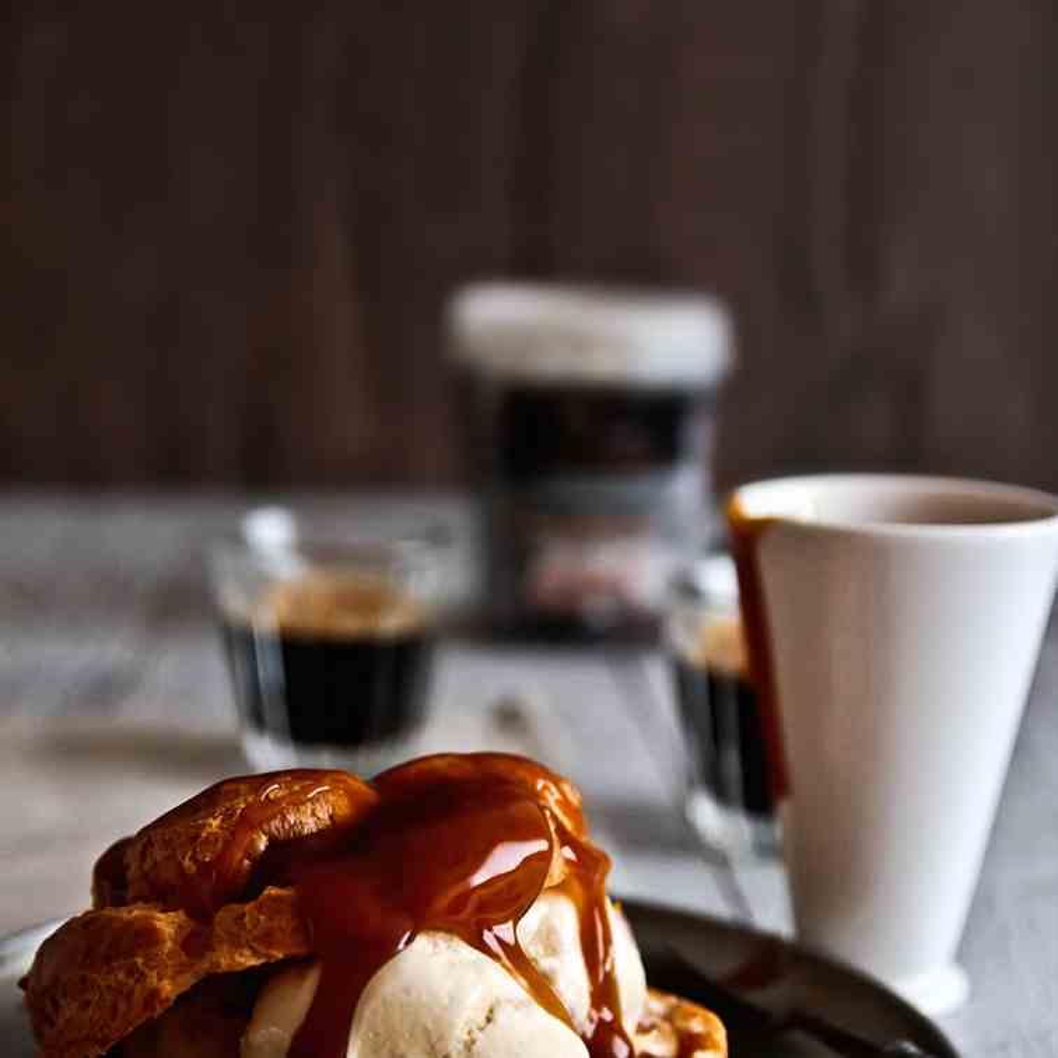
Of the jar lid and the espresso shot glass at pixel x=720, y=714, the more remote from the camera is the jar lid.
Tip to tip, the jar lid measures about 90 millimetres.
